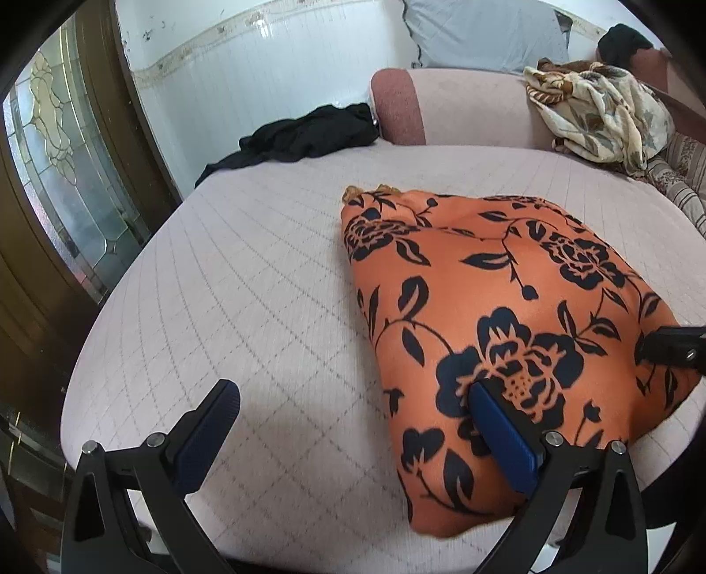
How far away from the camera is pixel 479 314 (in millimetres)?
116

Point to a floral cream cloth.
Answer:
[605,111]

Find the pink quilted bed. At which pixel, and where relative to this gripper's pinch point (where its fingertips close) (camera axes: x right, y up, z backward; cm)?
(247,283), offset (-10.2, 5.4, -12.5)

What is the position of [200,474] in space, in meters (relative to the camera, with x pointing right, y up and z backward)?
(-0.049, -0.056, -0.066)

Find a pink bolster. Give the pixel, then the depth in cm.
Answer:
(459, 106), 45.9 cm

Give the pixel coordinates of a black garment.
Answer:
(305,133)

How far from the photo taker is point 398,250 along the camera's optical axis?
156 mm

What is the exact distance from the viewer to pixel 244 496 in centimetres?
12.4

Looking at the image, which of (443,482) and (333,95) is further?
(333,95)

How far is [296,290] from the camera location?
0.23m

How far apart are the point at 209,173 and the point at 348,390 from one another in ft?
2.45

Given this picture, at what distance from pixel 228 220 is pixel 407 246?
33.1cm

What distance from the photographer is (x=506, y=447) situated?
6.8 cm

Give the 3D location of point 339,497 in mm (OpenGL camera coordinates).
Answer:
(-6, -105, -120)

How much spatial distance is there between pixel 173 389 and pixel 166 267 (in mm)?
228

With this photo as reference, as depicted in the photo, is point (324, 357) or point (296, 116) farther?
point (296, 116)

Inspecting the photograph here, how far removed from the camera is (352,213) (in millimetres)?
223

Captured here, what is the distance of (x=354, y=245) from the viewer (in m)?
0.19

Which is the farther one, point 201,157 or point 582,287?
point 201,157

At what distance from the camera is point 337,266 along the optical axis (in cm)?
24.6

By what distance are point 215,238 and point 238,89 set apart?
0.73 meters
